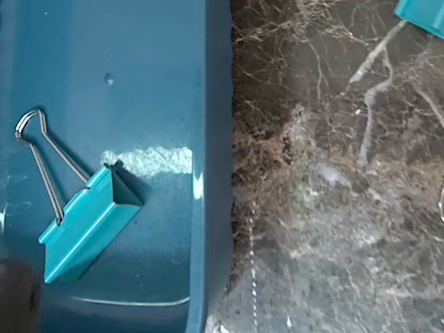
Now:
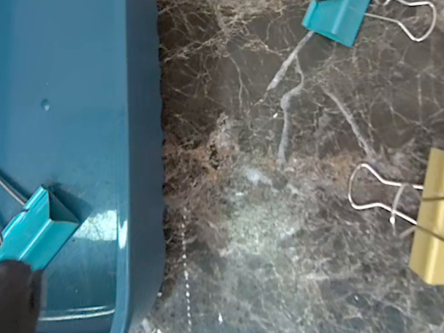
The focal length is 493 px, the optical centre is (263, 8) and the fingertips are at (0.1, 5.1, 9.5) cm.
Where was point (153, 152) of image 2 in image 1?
[224, 140]
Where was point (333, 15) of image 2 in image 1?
[437, 7]
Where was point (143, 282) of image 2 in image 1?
[215, 279]
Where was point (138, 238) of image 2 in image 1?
[212, 234]
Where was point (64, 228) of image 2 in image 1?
[126, 211]
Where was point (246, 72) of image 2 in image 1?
[326, 60]
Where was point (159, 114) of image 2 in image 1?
[229, 100]
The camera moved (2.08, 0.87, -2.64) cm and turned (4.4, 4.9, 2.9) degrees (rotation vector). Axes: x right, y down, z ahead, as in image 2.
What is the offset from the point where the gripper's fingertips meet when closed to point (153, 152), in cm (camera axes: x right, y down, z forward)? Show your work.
In image 1: (224, 140)
Lens distortion: small
With the camera's turn undone = (224, 140) rotated by (-4.4, -4.9, -2.9) degrees = (188, 186)
Disparity in x = 188 - 153 = 35 px
Pixels from centre = 188 - 263 = -75 px
Depth = (focal length * move right - pixels from centre * move ahead) / disparity = (493 * 2.08 - (-75) * (-2.64)) / 35 = (1025.44 - 198) / 35 = 827.44 / 35 = 23.6 cm
Right of the camera: about -5.3 cm
Down from the camera: about 6.4 cm
From the fingertips = (right, down, depth) - fingertips = (-5.3, 6.4, 23.6) - (0.1, 5.1, 9.5) = (-5.4, 1.3, 14.1) cm
Between the fingers? no
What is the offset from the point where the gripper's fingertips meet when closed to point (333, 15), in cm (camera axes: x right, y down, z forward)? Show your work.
In image 1: (437, 7)
Lens distortion: small
With the camera's turn undone = (437, 7) rotated by (-4.4, -4.9, -2.9) degrees = (392, 37)
Disparity in x = 392 - 333 = 59 px
Pixels from centre = 392 - 263 = 129 px
Depth = (focal length * move right - pixels from centre * move ahead) / disparity = (493 * 2.08 - 129 * (-2.64)) / 59 = (1025.44 - (-340.56)) / 59 = 1366 / 59 = 23.2 cm
Right of the camera = (x - centre x) * depth / focal length = (333 - 263) * 23.2 / 493 = 3.3 cm
Down from the camera = (y - centre y) * depth / focal length = (15 - 8) * 23.2 / 493 = 0.3 cm
From the fingertips = (right, down, depth) - fingertips = (3.3, 0.3, 23.2) - (0.1, 5.1, 9.5) = (3.2, -4.8, 13.7) cm
Between the fingers? no
